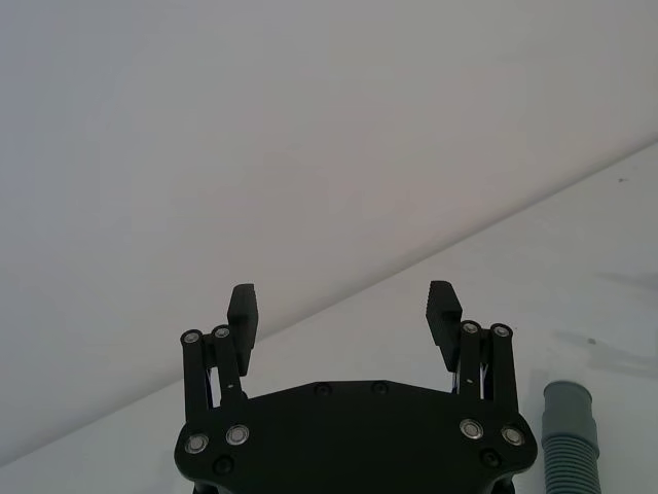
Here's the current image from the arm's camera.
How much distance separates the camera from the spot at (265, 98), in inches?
Roughly 12.1 inches from the viewpoint.

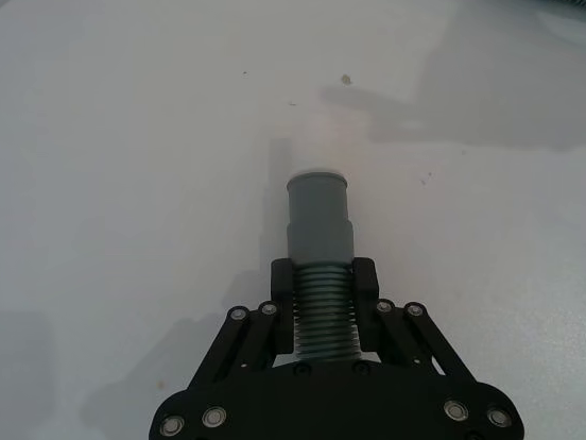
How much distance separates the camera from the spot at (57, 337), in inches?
Roughly 6.2 inches from the viewpoint.

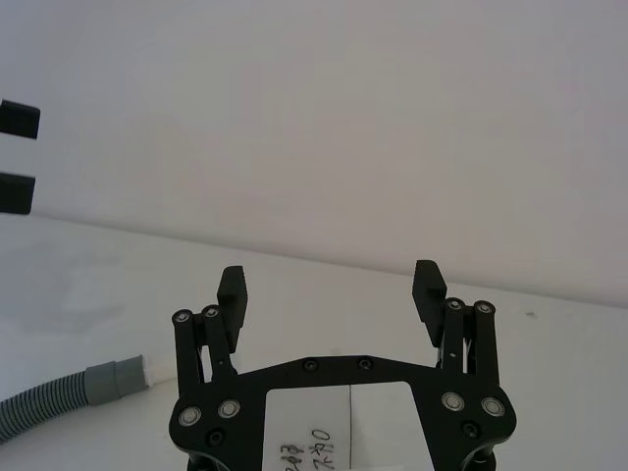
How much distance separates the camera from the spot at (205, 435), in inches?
Roughly 3.9 inches from the viewpoint.

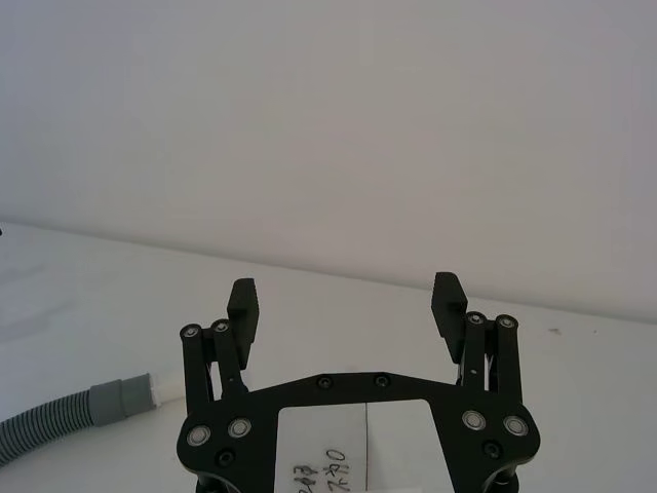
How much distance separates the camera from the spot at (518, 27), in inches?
Roughly 12.3 inches from the viewpoint.

